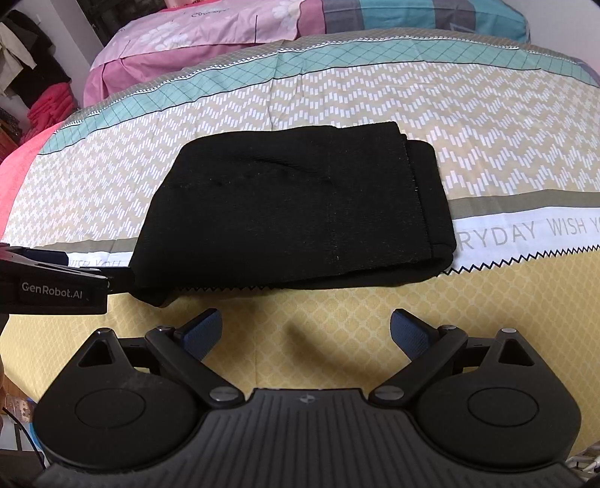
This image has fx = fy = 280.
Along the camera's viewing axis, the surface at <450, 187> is 9.5 inches out.
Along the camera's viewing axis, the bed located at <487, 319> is 7.1 inches out.
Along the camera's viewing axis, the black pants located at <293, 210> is 9.1 inches out.
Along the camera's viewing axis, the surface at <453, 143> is 10.6 inches out.
